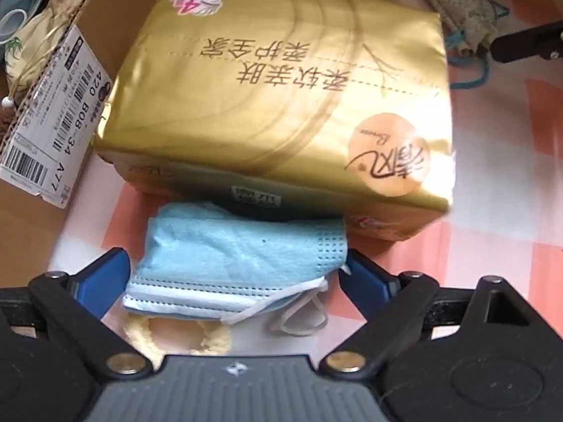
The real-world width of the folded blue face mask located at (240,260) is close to 4 centimetres.
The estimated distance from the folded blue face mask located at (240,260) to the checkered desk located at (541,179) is 18 centimetres.
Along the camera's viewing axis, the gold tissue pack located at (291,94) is 13 centimetres out.
